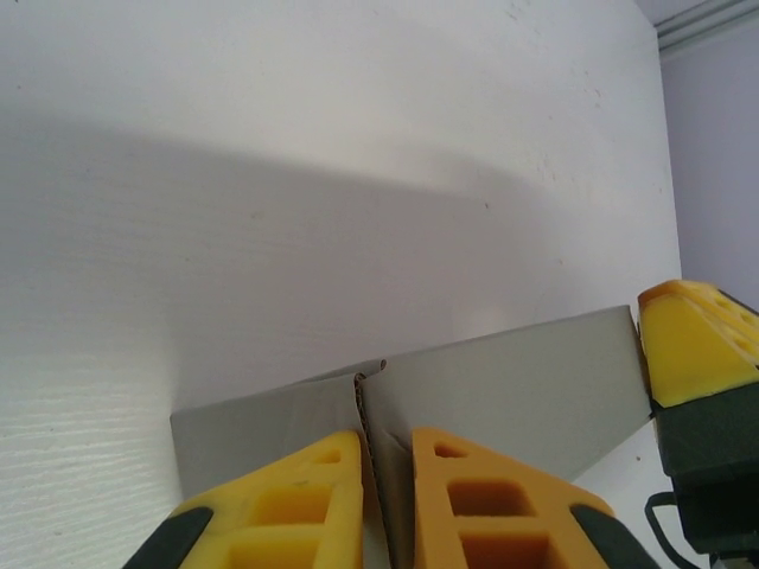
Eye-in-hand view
find the forward offset of the paper box near x=510, y=385 from the fingertips along the tool axis
(Unit: inches) 1.1
Can you confirm the jaws are lined up with the paper box near x=510, y=385 to within 0.6 inches? (yes/no) No
